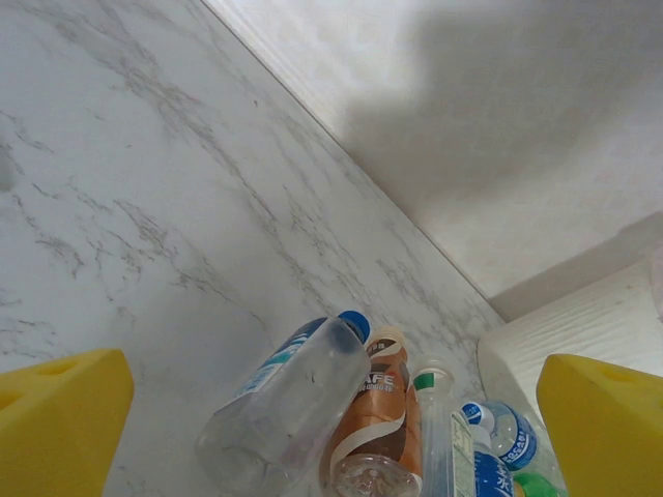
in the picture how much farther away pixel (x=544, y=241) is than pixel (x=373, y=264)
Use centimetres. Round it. 20 cm
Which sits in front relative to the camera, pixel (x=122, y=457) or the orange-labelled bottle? Pixel (x=122, y=457)
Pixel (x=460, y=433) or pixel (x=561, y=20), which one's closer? Pixel (x=460, y=433)
